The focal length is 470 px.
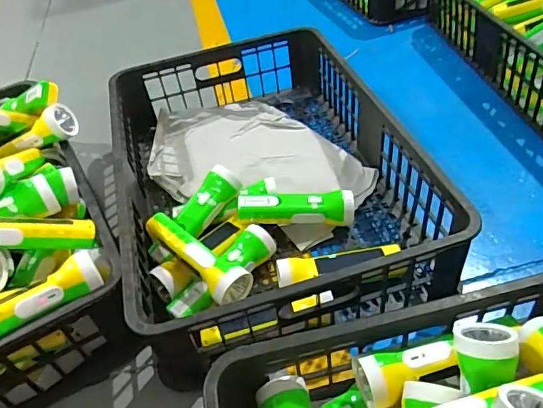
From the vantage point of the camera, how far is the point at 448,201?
57.7 cm

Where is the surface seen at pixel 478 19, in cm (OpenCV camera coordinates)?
(39.5, -35.2, 90.5)

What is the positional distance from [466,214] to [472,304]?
4.60 inches

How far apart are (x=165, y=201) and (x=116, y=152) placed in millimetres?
140

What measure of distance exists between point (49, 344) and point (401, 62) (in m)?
0.919

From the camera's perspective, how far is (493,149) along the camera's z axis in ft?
2.702

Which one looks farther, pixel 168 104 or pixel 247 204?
pixel 168 104

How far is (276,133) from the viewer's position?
2.840ft

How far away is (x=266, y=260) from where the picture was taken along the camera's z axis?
2.199 feet

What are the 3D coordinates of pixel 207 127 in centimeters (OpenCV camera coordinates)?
(-12.1, -14.3, 89.6)

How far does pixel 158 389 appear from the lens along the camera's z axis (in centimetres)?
57.3

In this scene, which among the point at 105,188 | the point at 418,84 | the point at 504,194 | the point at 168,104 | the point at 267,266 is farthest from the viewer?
the point at 418,84

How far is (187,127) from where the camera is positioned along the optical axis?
2.987 ft

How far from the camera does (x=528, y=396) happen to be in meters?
0.356

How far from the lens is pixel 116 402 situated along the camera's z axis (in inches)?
22.17

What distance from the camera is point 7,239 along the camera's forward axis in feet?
1.760

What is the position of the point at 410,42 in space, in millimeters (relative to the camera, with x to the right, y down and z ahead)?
(326, -378, 1111)

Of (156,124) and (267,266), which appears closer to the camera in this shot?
(267,266)

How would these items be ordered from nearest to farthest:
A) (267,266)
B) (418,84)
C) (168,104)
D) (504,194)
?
(267,266) → (504,194) → (168,104) → (418,84)

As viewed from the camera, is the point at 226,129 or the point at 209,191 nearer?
the point at 209,191

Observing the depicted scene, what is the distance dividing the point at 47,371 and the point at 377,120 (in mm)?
560

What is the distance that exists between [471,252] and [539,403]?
320 millimetres

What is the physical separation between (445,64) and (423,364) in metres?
0.766
